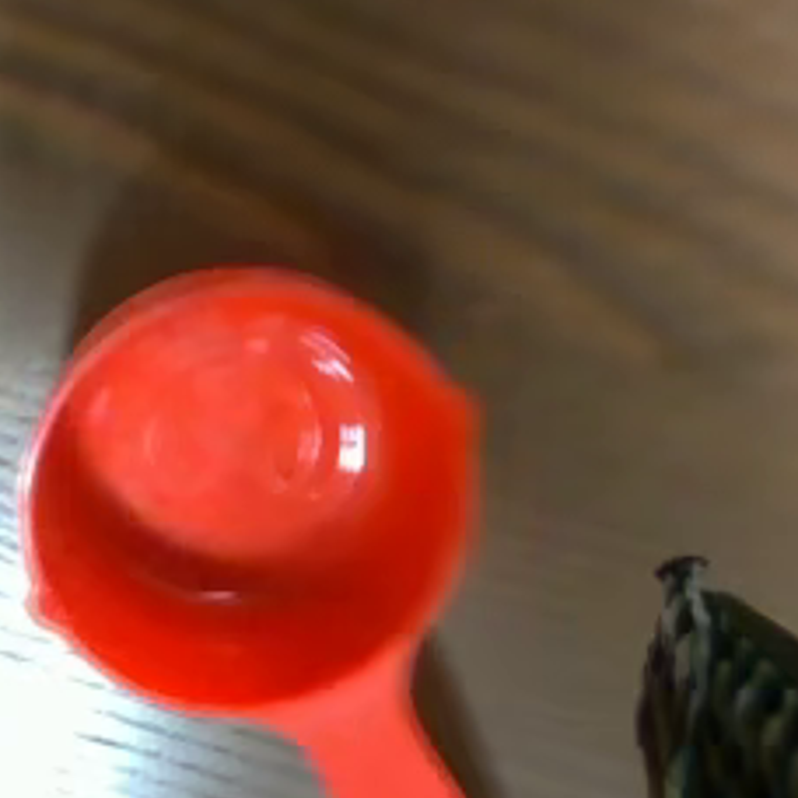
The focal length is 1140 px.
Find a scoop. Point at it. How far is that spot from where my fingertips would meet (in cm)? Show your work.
Where the fingertips would meet: at (238, 658), depth ~ 9.5 cm
Scoop: at (253, 446), depth ~ 18.0 cm
Forward = object depth - fingertip depth = 18.0 - 9.5 = 8.5 cm
Right of the fingertips ~ 0.2 cm
Down from the fingertips ~ -0.4 cm
Distance = sqrt(forward**2 + right**2 + down**2) = sqrt(8.5**2 + 0.2**2 + (-0.4)**2) = 8.5 cm
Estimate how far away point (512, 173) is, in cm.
19.0
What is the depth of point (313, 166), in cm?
18.8
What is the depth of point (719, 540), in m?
0.197
